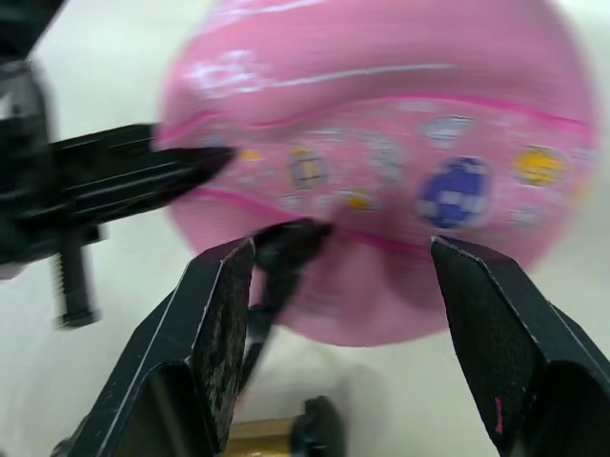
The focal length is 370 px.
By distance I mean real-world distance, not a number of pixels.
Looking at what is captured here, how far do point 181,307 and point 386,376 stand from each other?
182 millimetres

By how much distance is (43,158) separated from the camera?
146mm

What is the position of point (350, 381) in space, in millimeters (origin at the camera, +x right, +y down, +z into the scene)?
(27, 94, 224)

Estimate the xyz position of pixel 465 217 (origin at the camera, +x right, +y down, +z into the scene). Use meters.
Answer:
(0.052, -0.003, 0.120)

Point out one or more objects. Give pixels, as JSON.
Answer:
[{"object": "hose", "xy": [286, 248]}]

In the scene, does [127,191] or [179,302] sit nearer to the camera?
[179,302]

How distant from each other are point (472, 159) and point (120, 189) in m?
0.141

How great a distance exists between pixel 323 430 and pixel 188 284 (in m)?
0.152

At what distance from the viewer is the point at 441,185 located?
0.125 m

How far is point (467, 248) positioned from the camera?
85mm

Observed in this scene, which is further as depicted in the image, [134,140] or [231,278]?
[134,140]

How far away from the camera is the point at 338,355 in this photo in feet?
0.761

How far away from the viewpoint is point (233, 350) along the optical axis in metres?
0.073

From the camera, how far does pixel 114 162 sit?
16.5 centimetres

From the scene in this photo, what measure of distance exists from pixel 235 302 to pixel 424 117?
8.9 centimetres

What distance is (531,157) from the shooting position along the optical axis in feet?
0.371

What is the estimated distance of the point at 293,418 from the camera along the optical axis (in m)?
0.203
